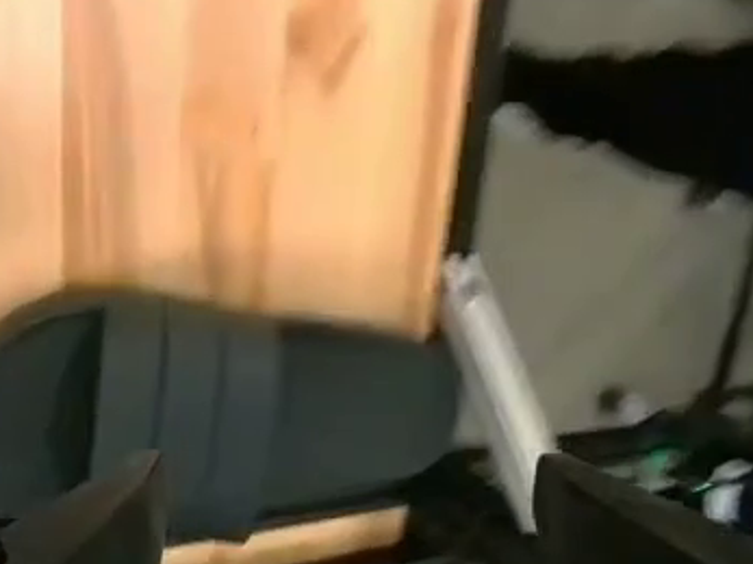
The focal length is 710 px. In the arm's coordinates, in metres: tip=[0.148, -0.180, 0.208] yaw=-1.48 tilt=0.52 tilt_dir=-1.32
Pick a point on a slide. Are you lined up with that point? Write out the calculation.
Slide: pixel (220, 406)
Where the gripper would land: (67, 290)
Offset right in the picture ≈ 0.047 m
Offset up in the picture ≈ -0.045 m
Picture right, in the arm's axes = (cos(yaw), sin(yaw)) = (cos(-1.48), sin(-1.48)) = (0.091, -0.996)
Picture up, in the arm's axes = (-sin(yaw), cos(yaw)) = (0.996, 0.091)
Move = offset right · picture right + offset up · picture up = 0.047 · (0.091, -0.996) + (-0.045) · (0.996, 0.091) = (-0.041, -0.051) m
Goal = tip + move = (0.148, -0.180) + (-0.041, -0.051) = (0.107, -0.231) m
Length of the move = √((-0.041)² + (-0.051)²) = 0.065 m
Lined up (within 0.02 m)? 0.065 ≥ 0.02, so no
